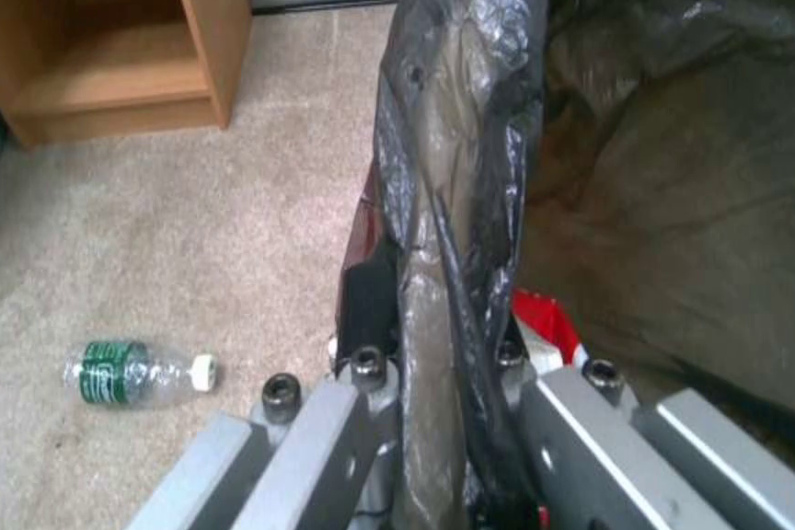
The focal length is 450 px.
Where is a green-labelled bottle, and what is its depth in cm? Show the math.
Position in the image: (129, 372)
Opposite edges: (65, 366), (217, 383)
Size in pixels = √((217 − 65)² + (383 − 366)²) = 153 px
Actual size ≈ 20.4 cm
Depth = focal length × actual size / size in pixels = 450 × 20.4 / 153 = 60.0 cm
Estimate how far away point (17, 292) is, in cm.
69.3
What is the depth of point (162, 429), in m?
0.58
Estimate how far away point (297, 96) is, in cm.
92.7
